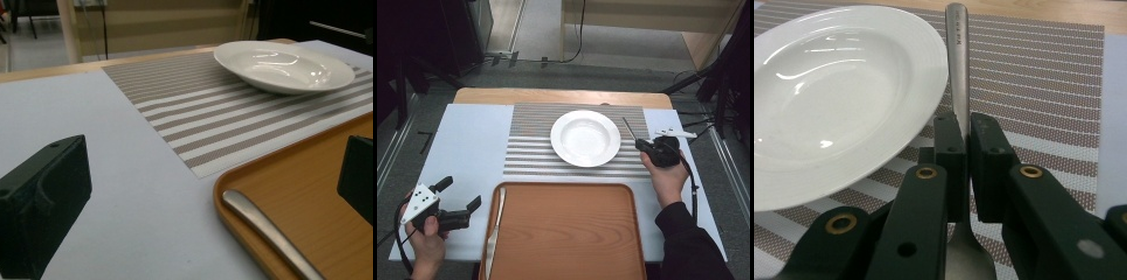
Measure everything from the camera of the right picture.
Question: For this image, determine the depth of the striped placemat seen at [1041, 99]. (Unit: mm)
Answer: About 207 mm

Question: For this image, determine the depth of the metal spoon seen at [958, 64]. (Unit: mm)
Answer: About 123 mm

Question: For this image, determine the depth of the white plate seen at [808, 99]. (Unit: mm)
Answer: About 236 mm

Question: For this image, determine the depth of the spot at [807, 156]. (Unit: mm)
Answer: About 191 mm

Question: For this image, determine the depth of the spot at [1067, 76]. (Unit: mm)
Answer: About 217 mm

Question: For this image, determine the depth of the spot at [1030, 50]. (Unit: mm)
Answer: About 243 mm

